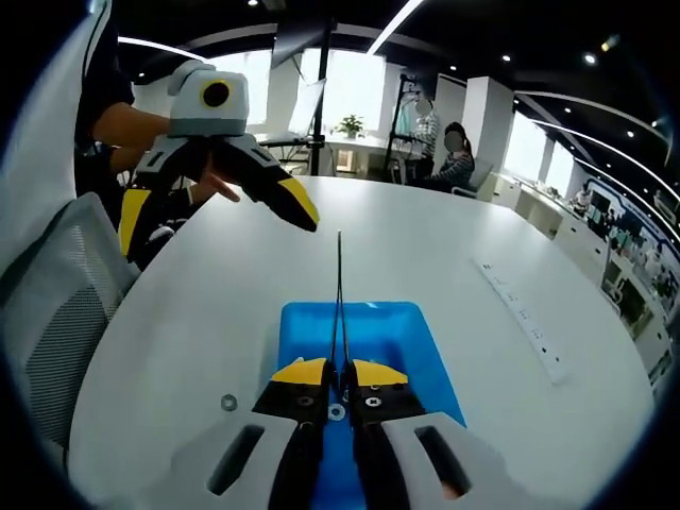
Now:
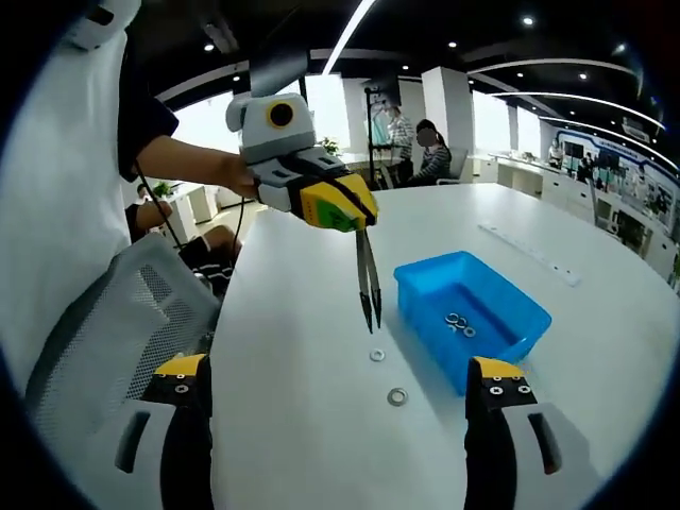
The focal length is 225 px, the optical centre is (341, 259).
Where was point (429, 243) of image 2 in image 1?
[391, 265]
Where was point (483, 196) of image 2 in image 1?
[493, 220]
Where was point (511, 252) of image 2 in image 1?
[496, 308]
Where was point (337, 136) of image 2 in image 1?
[364, 116]
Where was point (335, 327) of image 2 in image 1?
[209, 347]
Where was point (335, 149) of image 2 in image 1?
[359, 128]
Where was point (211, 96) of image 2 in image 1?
[249, 50]
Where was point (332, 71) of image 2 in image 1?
[377, 52]
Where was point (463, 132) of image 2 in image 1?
[494, 148]
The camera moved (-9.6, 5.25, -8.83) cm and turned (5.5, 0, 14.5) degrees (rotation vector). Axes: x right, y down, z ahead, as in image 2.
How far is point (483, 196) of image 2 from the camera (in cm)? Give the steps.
In image 1: (493, 220)
Lens distortion: too large to triangulate
Depth by eye ≈ 72.3 cm
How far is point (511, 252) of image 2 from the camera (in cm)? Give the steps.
In image 1: (496, 308)
Lens distortion: too large to triangulate
Depth by eye ≈ 35.8 cm
